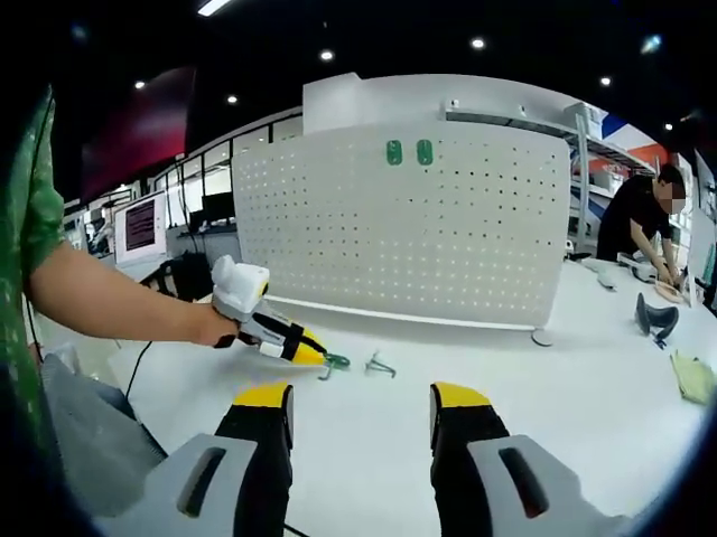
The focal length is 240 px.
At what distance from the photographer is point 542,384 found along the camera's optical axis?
24.8 centimetres

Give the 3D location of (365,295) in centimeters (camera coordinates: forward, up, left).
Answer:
(47.4, -3.9, -0.7)

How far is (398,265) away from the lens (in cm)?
43.0

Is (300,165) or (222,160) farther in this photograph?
(222,160)

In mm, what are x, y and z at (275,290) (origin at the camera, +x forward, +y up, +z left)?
(551, -34, 213)

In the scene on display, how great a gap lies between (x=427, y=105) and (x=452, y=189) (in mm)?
2617

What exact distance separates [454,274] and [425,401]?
0.746 feet

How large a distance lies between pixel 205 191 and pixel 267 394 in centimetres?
573.2

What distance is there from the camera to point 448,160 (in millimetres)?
335

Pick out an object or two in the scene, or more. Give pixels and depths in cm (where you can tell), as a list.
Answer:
- person (644, 229)
- white pegboard (415, 241): 40.3 cm

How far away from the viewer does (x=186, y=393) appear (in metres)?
0.25

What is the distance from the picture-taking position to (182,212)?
4.49 meters

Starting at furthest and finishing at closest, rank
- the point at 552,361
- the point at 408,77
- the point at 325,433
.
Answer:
1. the point at 408,77
2. the point at 552,361
3. the point at 325,433

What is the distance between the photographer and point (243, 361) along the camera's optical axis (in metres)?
0.34

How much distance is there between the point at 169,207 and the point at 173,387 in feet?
22.05

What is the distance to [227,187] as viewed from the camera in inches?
156.68

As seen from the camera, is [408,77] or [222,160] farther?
[222,160]

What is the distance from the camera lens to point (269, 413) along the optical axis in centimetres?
7.5
